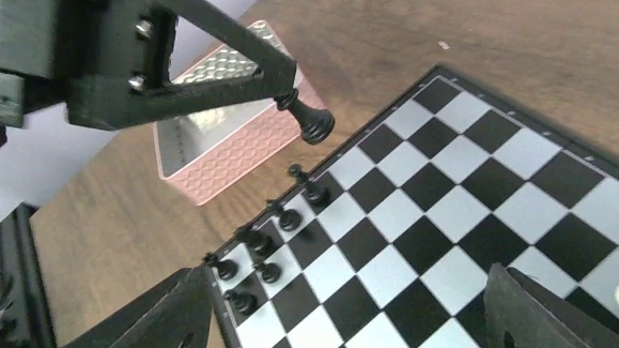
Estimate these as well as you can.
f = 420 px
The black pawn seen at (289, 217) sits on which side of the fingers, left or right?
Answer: Left.
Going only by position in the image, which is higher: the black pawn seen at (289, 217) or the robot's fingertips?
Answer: The black pawn seen at (289, 217).
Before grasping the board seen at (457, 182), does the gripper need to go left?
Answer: No.
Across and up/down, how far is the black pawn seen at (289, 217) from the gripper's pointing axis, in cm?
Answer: 4.5 cm left, 12.4 cm down.
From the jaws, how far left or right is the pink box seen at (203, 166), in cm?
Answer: 13.7 cm left.
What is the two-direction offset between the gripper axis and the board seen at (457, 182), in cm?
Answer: 7.9 cm right, 7.9 cm down.
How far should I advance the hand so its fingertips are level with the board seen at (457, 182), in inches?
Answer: 7.3 in.
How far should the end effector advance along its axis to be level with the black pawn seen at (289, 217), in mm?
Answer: 204 mm.
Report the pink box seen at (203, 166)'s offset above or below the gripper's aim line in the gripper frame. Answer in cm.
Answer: 12.0 cm down.
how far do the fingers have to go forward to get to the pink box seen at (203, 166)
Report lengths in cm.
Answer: 28.1 cm.
